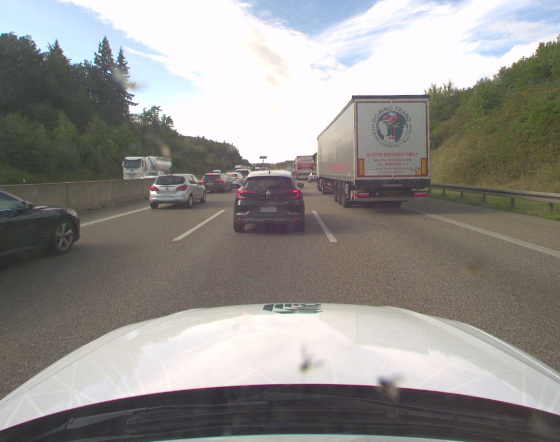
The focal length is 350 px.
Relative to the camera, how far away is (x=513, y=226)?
9.21 meters

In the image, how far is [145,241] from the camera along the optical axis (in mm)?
8032

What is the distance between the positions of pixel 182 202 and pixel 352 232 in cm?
836

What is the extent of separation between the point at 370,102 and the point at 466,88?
163 ft

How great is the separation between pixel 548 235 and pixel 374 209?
6127mm

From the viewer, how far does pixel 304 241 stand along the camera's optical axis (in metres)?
7.83

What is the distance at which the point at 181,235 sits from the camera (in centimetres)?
874

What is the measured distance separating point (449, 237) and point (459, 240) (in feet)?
0.85

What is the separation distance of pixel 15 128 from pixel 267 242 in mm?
49323

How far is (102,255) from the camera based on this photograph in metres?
6.85

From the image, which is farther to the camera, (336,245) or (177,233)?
(177,233)

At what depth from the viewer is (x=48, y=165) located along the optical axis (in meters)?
44.2

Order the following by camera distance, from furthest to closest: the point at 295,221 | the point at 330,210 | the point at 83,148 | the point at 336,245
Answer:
the point at 83,148 → the point at 330,210 → the point at 295,221 → the point at 336,245

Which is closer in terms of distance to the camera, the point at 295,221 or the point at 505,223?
the point at 295,221

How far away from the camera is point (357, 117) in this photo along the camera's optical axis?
1134 cm

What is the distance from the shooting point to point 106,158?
6014cm

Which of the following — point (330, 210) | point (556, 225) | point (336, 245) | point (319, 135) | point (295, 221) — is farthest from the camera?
point (319, 135)

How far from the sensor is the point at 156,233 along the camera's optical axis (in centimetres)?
906

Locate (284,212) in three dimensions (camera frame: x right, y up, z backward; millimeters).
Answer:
(135, 231, -8531)

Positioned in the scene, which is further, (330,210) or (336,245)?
(330,210)

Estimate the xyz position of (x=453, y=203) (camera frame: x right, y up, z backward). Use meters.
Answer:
(7.60, 0.77, -15.35)

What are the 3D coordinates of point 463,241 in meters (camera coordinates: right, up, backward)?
(3.83, -0.41, -7.42)

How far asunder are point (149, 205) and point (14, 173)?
3121 centimetres
